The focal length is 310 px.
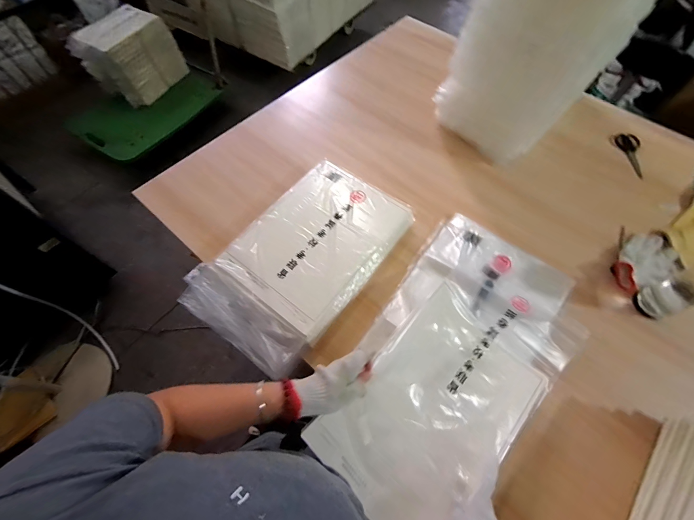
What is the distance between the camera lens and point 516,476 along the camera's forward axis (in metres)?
0.520

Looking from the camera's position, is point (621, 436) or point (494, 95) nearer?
point (621, 436)

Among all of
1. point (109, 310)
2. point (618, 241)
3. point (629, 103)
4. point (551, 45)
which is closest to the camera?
point (551, 45)

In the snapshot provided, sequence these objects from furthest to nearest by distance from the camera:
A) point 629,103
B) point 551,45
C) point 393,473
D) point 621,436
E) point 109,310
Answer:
1. point 629,103
2. point 109,310
3. point 551,45
4. point 621,436
5. point 393,473

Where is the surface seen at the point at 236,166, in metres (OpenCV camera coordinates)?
(-0.303, -0.257, 0.845)

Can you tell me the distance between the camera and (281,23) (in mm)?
1856

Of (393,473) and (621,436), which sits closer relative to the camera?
(393,473)

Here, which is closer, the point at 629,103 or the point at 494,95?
the point at 494,95

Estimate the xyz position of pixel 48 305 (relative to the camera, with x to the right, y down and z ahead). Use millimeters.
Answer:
(-1268, 193, 1310)

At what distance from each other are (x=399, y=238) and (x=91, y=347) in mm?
1569

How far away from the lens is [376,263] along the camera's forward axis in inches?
26.96

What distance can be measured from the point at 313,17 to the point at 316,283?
210.7 cm

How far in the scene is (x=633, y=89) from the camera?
5.920 feet

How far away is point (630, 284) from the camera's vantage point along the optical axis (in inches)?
25.78

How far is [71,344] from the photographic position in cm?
141.0

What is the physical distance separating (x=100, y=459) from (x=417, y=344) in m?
0.432

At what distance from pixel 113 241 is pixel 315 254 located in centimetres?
150.6

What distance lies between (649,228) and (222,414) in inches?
40.39

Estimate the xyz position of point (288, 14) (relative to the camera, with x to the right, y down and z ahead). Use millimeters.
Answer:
(-348, -1476, 1852)

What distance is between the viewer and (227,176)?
838 millimetres

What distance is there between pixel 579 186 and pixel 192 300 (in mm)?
1067

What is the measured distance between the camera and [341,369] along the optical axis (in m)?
0.455

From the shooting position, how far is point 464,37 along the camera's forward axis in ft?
2.363
